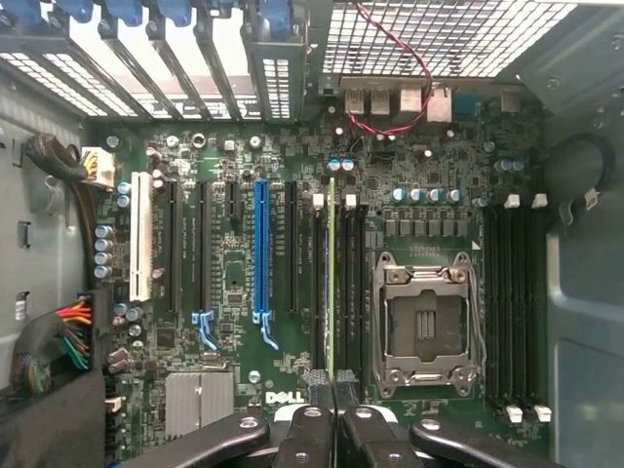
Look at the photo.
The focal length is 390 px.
Prompt: Of pixel (43, 224) and the silver CPU socket seen at (427, 327), which sits deeper in the scene?
Response: Farther: the silver CPU socket seen at (427, 327)

Prompt: In three-dimensional space, how far apart are the green motherboard seen at (234, 273) and the silver CPU socket seen at (427, 327) in centimetres?
Response: The distance is about 14.2 cm.

Prompt: What's the z-distance of the green motherboard seen at (234, 273) from the camera in centimetres?
Response: Close to 27.1 cm.

Prompt: How far off is pixel (455, 157) from whoever took this picture in centimetres?
Response: It's 28.1 cm away.

Prompt: Farther one, pixel (179, 52) or pixel (401, 418)?
Response: Pixel (401, 418) is further.

Prompt: How far does the camera sit from pixel (448, 124) in centimetres?
Response: It's 25.8 cm away.

Prompt: Looking at this photo, what's the depth of pixel (175, 327) in centimetres?
Response: Roughly 26.7 cm.

